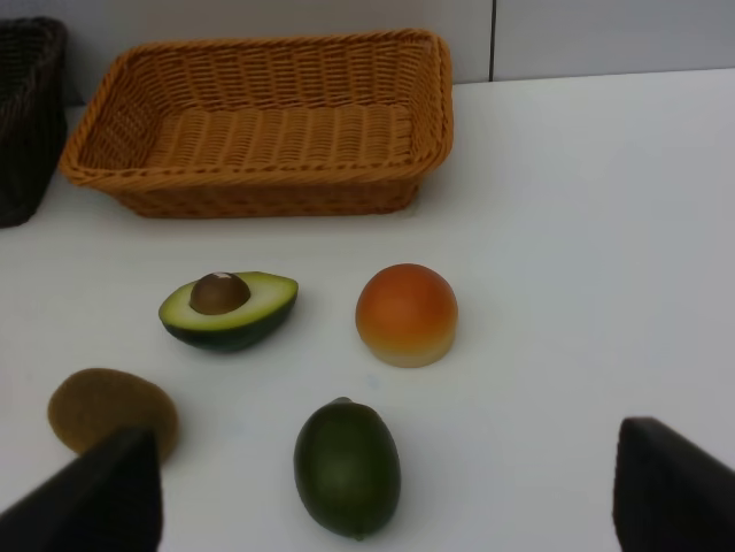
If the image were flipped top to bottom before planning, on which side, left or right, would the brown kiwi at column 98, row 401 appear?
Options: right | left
left
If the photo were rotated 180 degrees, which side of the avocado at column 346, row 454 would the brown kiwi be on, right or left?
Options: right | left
right
